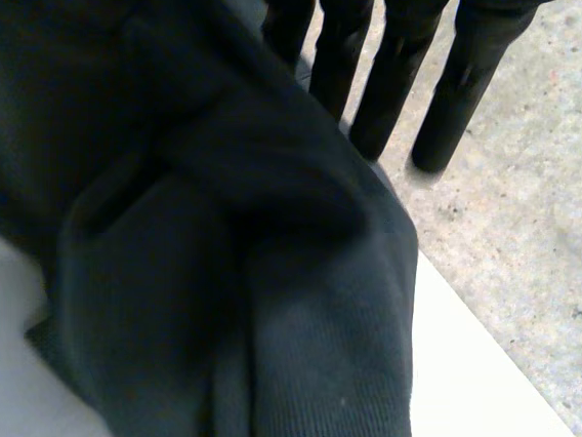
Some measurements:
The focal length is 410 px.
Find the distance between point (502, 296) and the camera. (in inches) 22in
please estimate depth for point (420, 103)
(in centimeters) 63cm
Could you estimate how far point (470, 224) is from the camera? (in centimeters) 59cm
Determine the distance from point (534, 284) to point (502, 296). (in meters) 0.04m
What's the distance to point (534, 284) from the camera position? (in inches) 22in
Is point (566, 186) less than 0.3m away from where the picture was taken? no
